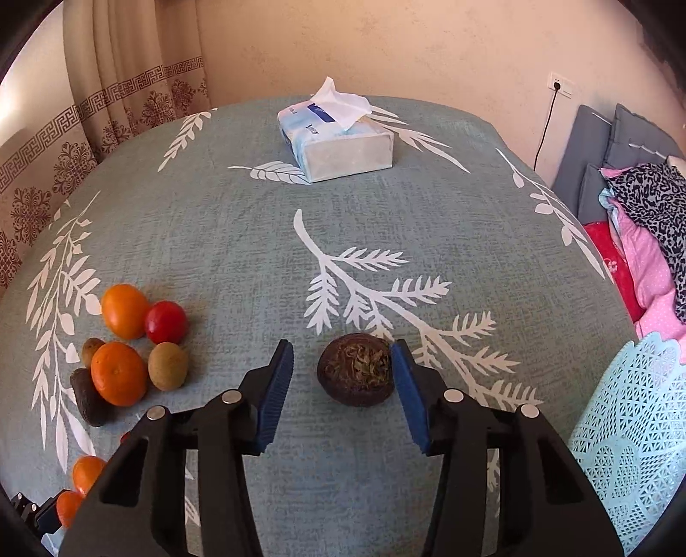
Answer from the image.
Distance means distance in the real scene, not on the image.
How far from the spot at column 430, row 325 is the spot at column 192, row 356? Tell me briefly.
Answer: Best guess: 14.9 cm.
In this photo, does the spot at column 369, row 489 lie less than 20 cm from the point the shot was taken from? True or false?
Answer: true
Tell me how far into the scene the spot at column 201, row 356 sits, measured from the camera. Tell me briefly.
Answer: 14.1 cm.
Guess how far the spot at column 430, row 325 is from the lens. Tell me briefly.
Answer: I'd estimate 15.3 cm.
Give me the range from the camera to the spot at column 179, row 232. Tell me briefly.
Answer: Roughly 20.5 cm.
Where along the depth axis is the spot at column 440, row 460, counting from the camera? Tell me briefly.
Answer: Estimated at 10.5 cm.
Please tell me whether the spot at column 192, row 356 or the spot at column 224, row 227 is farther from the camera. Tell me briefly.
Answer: Farther: the spot at column 224, row 227
